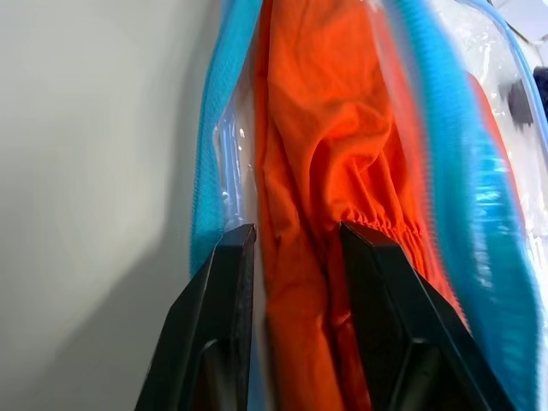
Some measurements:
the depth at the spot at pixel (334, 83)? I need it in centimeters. 11 cm
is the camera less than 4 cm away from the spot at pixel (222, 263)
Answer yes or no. No
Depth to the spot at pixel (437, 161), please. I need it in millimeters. 107 mm
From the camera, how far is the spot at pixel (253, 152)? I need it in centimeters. 11 cm
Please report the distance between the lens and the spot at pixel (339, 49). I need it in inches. 5 in
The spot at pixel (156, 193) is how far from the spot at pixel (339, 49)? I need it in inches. 3 in
